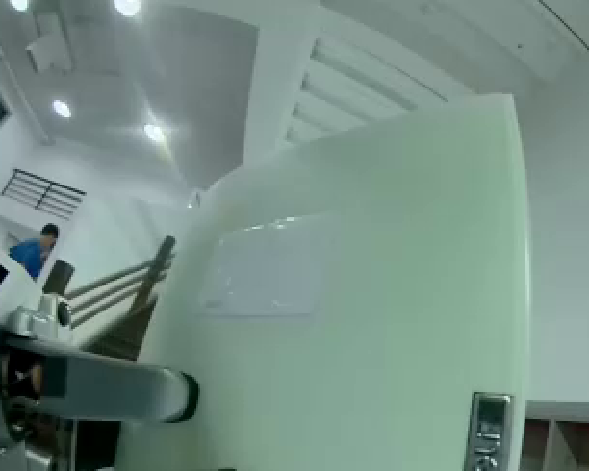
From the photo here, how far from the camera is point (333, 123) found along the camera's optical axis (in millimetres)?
2010

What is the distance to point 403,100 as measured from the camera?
5.496 feet

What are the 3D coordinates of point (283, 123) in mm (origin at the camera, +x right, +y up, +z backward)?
(-87, 756, -2059)

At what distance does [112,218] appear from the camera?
3.350 metres

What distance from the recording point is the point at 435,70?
4.227 ft

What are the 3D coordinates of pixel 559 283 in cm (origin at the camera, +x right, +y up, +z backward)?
(75.6, -9.2, -61.8)

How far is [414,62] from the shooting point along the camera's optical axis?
4.388 ft

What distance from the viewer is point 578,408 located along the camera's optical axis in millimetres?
328

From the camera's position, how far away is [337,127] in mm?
2017

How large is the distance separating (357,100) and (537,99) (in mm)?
1029

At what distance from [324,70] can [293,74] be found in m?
0.203

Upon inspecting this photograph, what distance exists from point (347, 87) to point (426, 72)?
1.760 ft

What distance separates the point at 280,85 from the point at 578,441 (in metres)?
1.979

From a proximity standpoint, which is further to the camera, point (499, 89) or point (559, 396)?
point (499, 89)

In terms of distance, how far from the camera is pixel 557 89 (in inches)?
40.60

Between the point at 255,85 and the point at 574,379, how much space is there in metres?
1.975

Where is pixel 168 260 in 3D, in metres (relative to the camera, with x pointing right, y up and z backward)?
(-1.889, -0.309, -4.436)

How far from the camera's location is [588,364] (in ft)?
1.335

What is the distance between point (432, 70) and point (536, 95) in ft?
1.852
